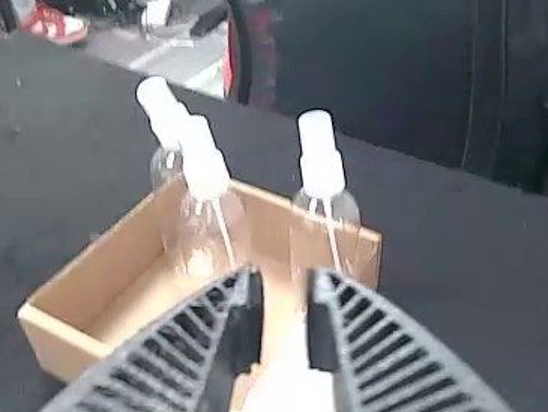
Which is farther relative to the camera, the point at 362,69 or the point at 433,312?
the point at 362,69

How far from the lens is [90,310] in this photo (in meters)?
0.423

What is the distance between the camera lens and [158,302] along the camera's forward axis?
43.1 centimetres

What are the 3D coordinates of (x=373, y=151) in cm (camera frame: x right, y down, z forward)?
(7.7, -4.2, 52.1)

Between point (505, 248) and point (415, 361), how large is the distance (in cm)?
36.7

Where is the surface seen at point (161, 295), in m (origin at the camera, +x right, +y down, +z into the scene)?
(-0.070, 0.056, 0.435)

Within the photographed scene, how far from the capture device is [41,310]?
15.51 inches

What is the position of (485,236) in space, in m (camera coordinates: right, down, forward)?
(0.142, 0.021, 0.452)

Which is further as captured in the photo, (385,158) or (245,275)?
(385,158)

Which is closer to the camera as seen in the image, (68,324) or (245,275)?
(245,275)

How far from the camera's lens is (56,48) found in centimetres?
66.1

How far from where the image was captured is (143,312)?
42.7 centimetres

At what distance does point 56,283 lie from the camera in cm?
39.9

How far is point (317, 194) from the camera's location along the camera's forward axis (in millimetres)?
368

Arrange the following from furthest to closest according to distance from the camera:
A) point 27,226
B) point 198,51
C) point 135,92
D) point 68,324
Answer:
point 198,51 → point 135,92 → point 27,226 → point 68,324

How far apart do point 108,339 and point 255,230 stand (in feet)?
0.365

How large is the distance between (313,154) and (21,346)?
21.0cm

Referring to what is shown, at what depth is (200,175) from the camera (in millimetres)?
382

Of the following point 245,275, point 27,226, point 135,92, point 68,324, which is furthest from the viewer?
point 135,92

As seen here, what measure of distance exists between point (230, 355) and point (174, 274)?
330mm

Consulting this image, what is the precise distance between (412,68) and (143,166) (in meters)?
0.295

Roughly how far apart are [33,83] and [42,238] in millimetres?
201

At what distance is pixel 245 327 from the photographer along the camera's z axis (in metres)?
0.126
